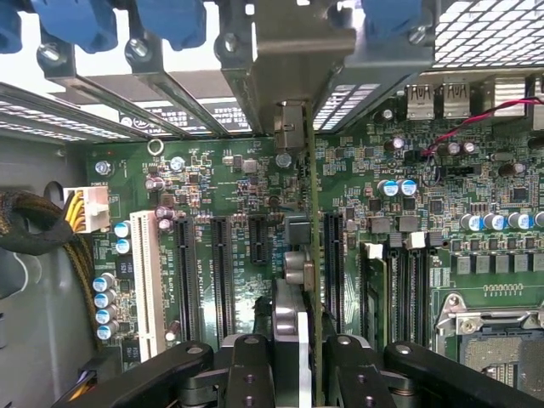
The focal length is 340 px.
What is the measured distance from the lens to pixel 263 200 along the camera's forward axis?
18.5 cm

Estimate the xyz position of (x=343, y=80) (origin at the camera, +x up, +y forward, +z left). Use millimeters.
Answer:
(32, 83, -18)

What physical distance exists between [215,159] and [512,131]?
0.501 feet

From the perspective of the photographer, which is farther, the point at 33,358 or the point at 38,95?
the point at 33,358

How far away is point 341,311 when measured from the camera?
0.601 ft

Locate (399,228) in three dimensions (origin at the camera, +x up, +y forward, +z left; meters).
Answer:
(-0.011, 0.180, -0.069)

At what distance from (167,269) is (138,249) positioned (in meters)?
0.020

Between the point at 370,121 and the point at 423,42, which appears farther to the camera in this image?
the point at 370,121

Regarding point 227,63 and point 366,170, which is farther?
point 366,170

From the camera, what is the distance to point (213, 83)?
8.9cm

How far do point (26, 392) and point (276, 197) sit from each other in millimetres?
147

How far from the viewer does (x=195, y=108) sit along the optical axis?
0.379 feet

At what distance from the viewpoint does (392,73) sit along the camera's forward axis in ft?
0.260

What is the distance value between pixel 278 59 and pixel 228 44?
0.038ft

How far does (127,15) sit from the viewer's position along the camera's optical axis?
6.9 cm

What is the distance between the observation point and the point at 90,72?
0.078 metres

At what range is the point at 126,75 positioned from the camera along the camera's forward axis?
8.0 centimetres
